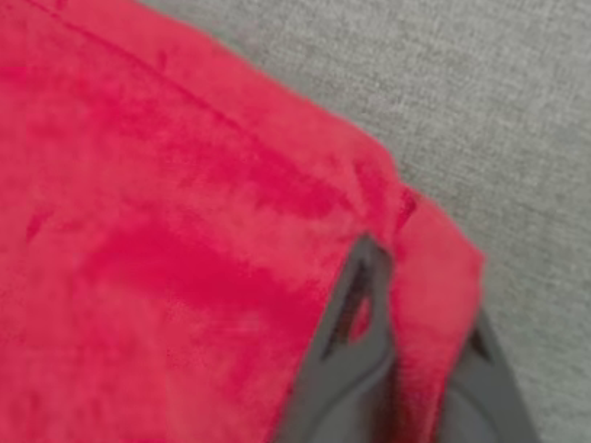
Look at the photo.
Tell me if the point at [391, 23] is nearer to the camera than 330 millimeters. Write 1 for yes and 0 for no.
1

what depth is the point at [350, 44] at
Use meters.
Depth: 0.157 meters.

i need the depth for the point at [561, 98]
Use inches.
Its depth is about 6.0 inches.

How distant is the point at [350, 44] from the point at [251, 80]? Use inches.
approx 0.9 inches

